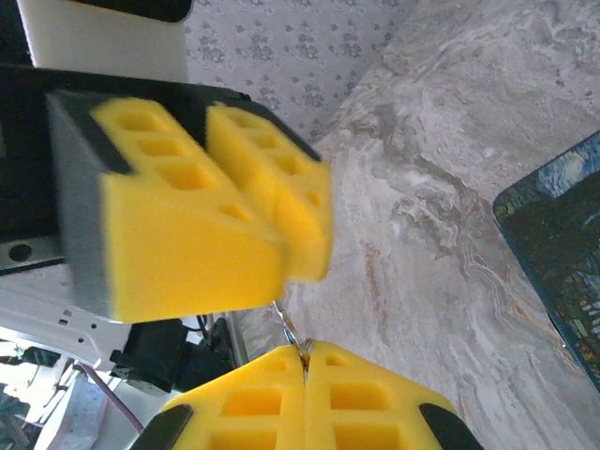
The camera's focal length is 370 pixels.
| depth reading for the point at x=464, y=356 | 11 inches |
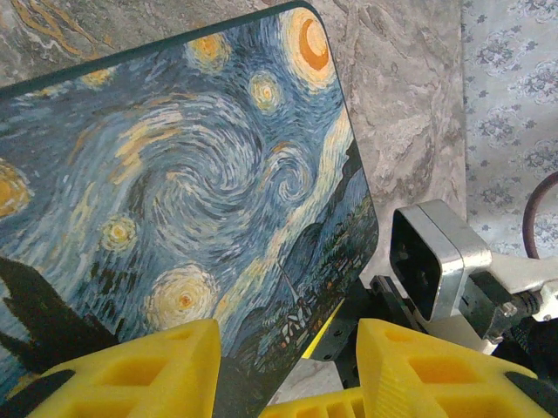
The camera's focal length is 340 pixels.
| depth reading for the point at x=132, y=374 | 3 inches |
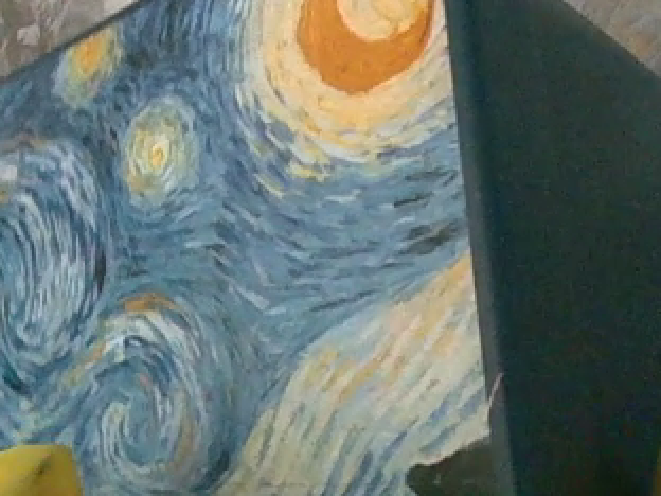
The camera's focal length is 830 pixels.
| depth reading for the point at x=115, y=28 | 5 inches |
